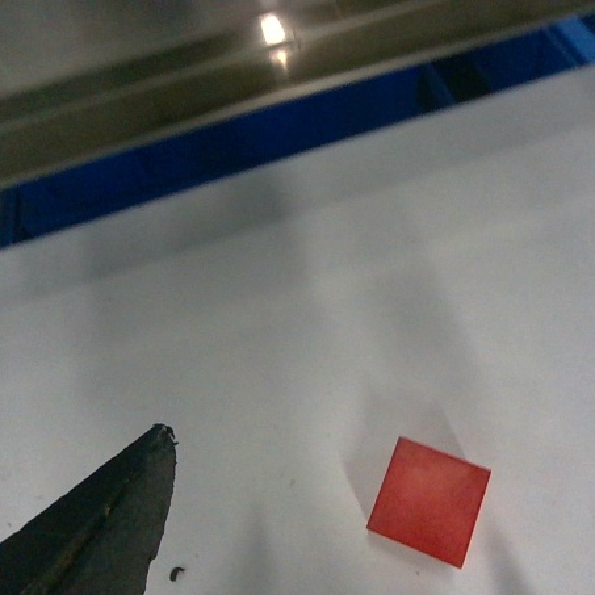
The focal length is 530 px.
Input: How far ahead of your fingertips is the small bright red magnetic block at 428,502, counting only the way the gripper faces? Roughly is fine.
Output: 52 mm
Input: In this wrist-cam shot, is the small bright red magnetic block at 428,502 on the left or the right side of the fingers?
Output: right
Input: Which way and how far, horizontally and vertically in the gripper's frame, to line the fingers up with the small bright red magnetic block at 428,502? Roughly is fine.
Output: 20 mm to the right, 75 mm down
